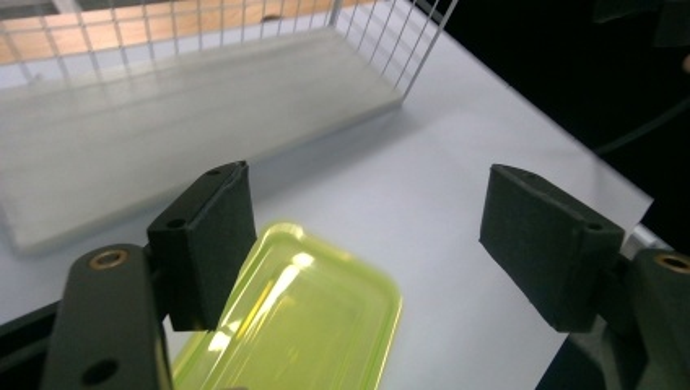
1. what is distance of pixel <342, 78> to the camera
42.4 cm
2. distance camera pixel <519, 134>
49.7 cm
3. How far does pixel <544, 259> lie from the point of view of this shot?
8.2 cm
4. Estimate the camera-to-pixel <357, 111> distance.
39.9 cm
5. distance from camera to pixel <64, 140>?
27.9 cm
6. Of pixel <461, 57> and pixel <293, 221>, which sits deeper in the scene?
Pixel <461, 57>
